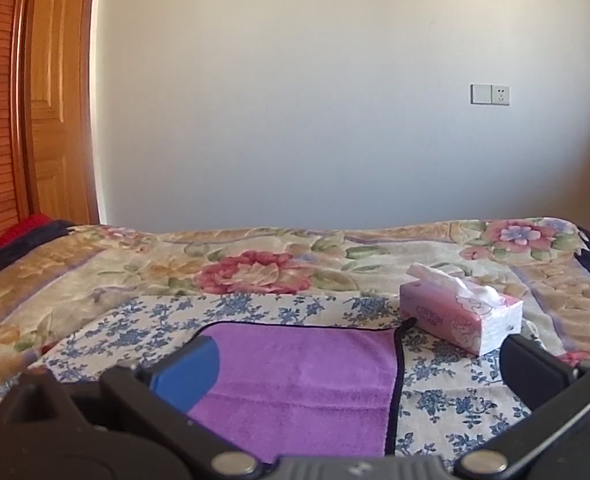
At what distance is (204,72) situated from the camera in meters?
1.861

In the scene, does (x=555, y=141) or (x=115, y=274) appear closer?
(x=115, y=274)

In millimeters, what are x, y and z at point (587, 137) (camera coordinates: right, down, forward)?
(1292, -469, 1533)

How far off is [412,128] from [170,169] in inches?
46.05

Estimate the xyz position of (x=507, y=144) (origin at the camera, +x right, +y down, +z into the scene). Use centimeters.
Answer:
(90.7, -41.7, 164.4)

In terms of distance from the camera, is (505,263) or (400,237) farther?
(400,237)

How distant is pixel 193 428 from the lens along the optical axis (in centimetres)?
6.8

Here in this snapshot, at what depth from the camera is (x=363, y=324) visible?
61.2cm

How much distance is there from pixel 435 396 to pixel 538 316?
0.300 metres

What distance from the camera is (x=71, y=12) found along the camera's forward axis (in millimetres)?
1740

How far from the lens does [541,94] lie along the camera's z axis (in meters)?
1.545

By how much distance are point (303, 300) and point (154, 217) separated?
5.319 feet

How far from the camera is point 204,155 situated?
1972mm

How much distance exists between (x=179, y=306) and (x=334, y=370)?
0.347m

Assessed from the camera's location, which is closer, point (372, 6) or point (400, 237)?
point (400, 237)

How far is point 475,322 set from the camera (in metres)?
0.474

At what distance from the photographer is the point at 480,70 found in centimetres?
158.9
